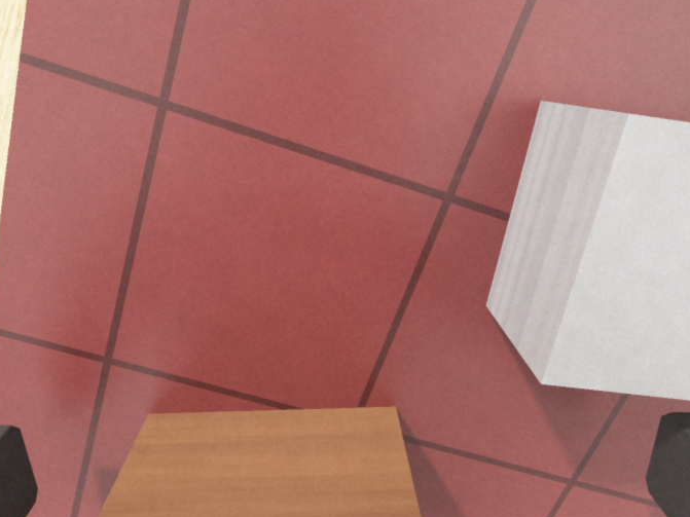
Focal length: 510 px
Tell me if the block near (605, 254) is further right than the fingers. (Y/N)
Y

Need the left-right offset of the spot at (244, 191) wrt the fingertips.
0.6 inches to the left

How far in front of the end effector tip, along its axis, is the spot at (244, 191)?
roughly 0.5 inches

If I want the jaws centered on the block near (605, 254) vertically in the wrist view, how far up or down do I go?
1.6 inches up

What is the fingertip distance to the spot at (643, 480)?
roughly 2.6 inches

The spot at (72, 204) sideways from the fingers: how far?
1.7 inches to the left

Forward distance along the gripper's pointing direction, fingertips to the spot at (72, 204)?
roughly 0.5 inches

